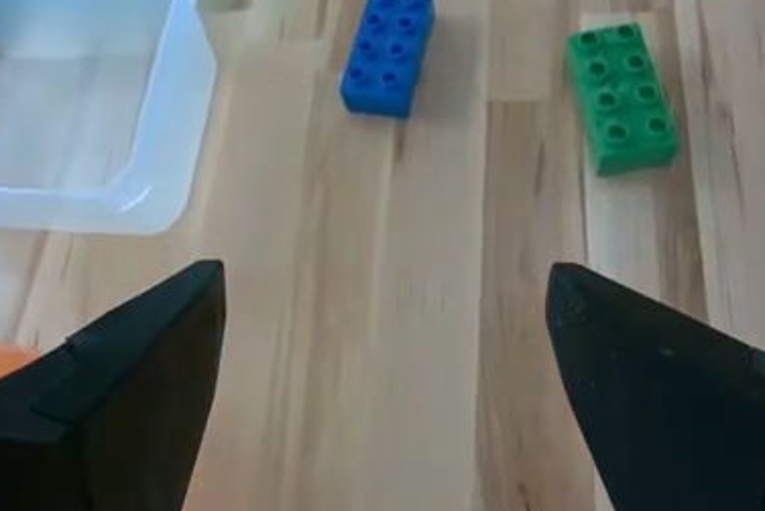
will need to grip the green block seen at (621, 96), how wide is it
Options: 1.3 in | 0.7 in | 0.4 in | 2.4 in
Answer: 1.3 in
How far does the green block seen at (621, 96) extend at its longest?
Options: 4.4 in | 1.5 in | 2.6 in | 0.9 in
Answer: 2.6 in
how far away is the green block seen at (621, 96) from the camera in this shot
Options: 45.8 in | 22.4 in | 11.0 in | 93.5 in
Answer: 11.0 in
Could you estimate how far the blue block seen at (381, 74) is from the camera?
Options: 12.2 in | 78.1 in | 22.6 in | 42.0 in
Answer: 12.2 in
